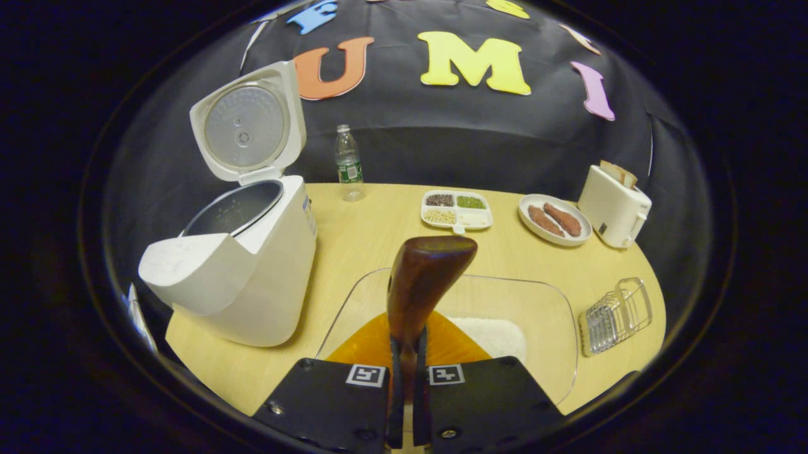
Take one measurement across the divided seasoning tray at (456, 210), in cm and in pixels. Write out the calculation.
Real size: about 16.4 cm
Edges: (420, 210), (491, 214)
Size in the image = sqrt((491 - 420)^2 + (214 - 210)^2) = 71 px
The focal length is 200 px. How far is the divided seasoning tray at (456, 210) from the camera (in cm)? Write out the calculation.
Distance from the camera = focal length * real size / size in the image = 200 * 16.4 / 71 = 46.2 cm
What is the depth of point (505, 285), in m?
0.280
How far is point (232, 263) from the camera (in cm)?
11.8
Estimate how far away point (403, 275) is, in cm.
7.8
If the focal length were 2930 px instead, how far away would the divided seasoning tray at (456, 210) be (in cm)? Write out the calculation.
Distance from the camera = focal length * real size / size in the image = 2930 * 16.4 / 71 = 676.8 cm
